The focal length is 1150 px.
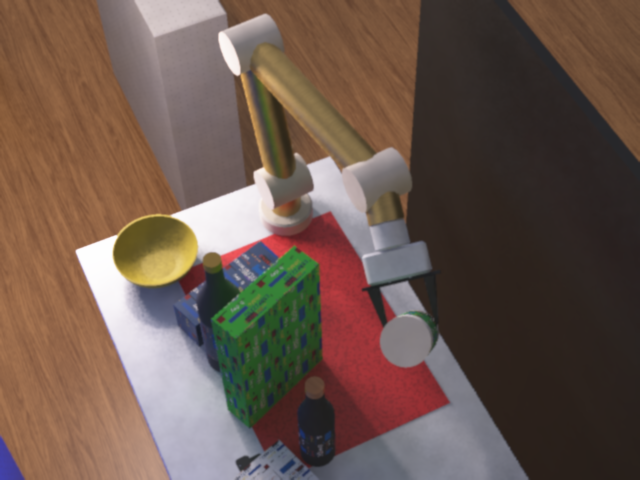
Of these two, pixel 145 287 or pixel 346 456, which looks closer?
pixel 346 456

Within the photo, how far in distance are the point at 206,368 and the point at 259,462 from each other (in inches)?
8.55

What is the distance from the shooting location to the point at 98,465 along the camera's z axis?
2.933m

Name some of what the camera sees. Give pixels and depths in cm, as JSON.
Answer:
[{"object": "box", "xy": [270, 336], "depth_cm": 183.1}]

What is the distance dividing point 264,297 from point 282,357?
172 millimetres

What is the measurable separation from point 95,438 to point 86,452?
0.142ft

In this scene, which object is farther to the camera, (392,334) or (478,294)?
(478,294)

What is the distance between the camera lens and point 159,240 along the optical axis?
7.241 ft

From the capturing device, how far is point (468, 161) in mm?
2183

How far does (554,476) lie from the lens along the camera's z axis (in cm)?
236.5

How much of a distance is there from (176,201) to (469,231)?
133.0 centimetres

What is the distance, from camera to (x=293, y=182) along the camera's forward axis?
2130 millimetres

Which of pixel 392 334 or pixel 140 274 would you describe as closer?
pixel 392 334

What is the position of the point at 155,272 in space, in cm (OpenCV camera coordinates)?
(-31.0, 6.1, 217.3)

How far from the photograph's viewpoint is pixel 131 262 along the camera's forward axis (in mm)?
2179

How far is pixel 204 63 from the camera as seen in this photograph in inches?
113.33

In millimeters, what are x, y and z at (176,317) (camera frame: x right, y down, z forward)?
(-259, 140, 2082)

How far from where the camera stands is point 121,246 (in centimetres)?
217.2
